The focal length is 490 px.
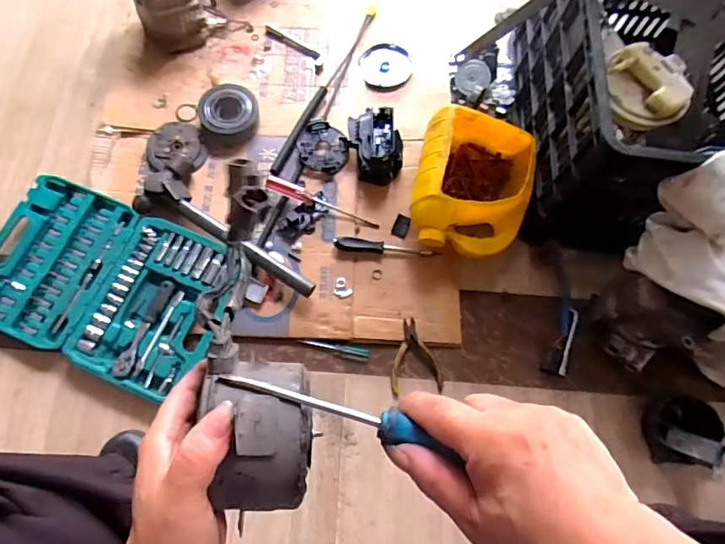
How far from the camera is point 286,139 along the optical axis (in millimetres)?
876

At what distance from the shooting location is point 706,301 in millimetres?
624

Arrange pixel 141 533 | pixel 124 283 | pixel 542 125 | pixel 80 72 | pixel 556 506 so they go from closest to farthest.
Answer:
1. pixel 556 506
2. pixel 141 533
3. pixel 124 283
4. pixel 542 125
5. pixel 80 72

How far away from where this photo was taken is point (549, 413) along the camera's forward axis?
26.0 cm

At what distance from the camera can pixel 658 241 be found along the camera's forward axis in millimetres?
666

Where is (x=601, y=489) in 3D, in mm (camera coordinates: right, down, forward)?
(114, 104, 243)

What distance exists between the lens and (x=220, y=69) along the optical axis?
36.81 inches

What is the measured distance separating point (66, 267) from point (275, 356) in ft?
1.181

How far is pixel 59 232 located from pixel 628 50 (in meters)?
0.881

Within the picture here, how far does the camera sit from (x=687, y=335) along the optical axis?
2.266 feet

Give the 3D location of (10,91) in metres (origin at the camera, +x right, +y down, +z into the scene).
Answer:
(-0.683, -0.349, 0.915)

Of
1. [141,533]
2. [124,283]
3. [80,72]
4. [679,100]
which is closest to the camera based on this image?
[141,533]

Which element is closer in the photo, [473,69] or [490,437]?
[490,437]

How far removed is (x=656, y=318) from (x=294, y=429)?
0.608 m

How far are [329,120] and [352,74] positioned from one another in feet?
0.380

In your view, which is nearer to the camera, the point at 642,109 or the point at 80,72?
the point at 642,109

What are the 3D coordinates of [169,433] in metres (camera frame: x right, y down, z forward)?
(-0.121, 0.101, 0.301)

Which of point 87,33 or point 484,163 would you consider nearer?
point 484,163

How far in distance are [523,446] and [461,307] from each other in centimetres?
57.6

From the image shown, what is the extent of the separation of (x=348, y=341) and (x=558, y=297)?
350 millimetres

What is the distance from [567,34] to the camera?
2.495 ft

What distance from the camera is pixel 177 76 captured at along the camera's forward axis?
0.925m

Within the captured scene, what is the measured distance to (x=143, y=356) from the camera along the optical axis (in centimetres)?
71.0
